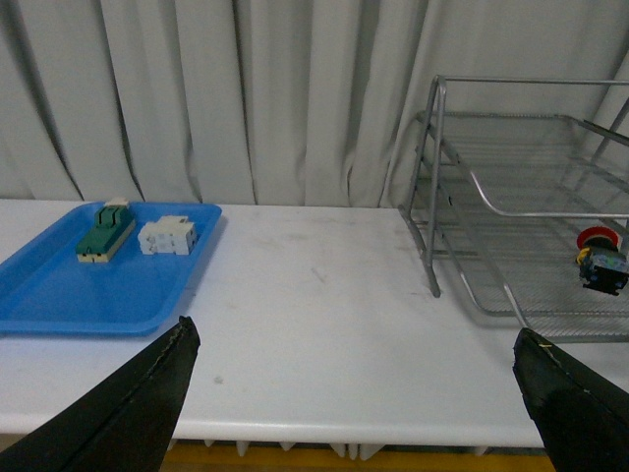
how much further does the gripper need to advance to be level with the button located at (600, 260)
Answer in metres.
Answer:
0.253 meters
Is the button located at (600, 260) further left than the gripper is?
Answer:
Nope
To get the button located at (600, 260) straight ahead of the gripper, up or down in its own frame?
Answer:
Down
